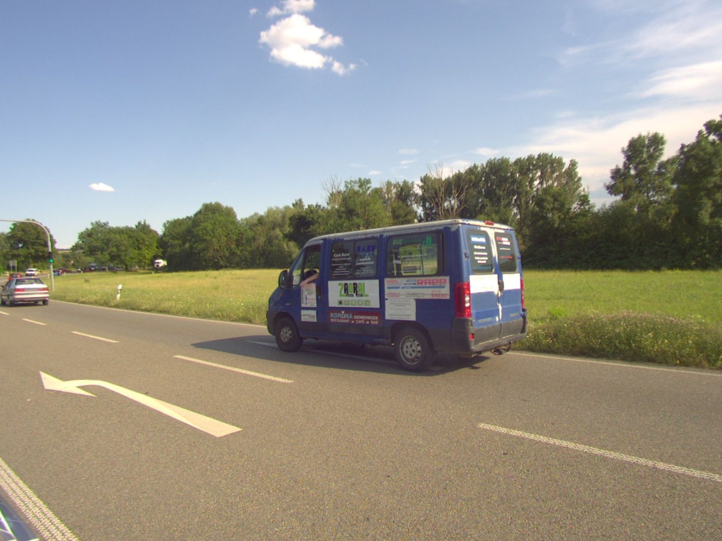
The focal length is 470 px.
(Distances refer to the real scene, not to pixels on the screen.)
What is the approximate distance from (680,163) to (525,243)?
3921cm

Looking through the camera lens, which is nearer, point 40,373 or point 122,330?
point 40,373

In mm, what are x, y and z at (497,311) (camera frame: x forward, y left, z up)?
(5704, -1675, -488)

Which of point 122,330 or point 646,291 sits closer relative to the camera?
point 122,330

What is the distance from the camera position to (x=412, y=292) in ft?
21.5

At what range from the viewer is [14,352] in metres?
9.35

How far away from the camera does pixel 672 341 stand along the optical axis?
6.96m

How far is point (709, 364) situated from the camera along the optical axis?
21.5ft

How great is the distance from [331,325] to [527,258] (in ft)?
11.3

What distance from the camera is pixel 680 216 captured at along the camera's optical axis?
35951 mm

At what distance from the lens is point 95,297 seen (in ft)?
82.4

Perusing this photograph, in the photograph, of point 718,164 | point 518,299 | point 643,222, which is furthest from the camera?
point 643,222

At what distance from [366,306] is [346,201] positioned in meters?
69.8

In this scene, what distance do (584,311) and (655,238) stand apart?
120 feet

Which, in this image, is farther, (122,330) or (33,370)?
(122,330)

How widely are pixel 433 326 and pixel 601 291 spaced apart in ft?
8.12

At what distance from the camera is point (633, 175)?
141 feet

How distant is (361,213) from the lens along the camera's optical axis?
226 ft

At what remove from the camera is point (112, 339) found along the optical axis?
10.8 m

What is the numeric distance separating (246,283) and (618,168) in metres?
36.1

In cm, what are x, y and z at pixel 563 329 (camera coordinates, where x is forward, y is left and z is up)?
(528, -229, -65)

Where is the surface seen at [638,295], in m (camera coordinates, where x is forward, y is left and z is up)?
(14.55, -8.67, -0.75)

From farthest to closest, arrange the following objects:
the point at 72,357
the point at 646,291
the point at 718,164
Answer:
1. the point at 718,164
2. the point at 646,291
3. the point at 72,357
